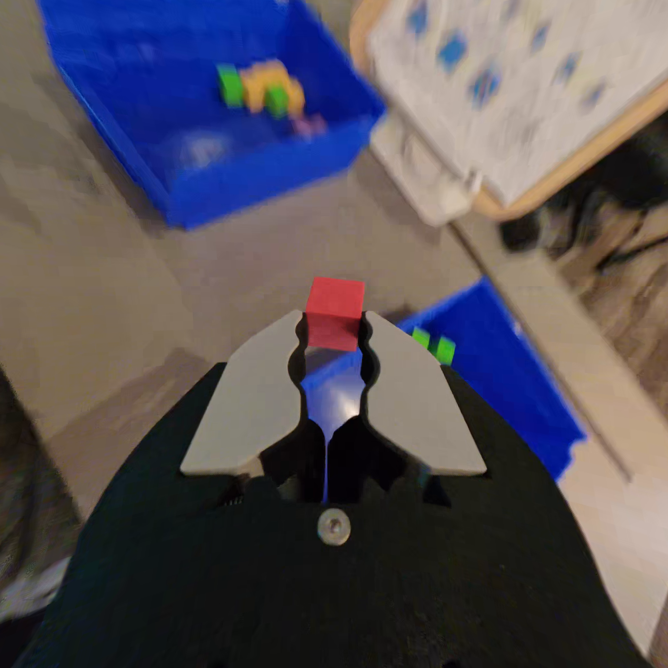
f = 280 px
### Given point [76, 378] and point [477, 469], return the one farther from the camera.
Point [76, 378]

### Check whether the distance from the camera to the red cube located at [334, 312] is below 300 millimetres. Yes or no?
Yes

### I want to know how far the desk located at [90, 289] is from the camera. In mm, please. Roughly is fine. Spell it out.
Two hundred seventy-eight millimetres

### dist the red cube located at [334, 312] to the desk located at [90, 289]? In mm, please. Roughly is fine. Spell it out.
Two hundred eighty-nine millimetres

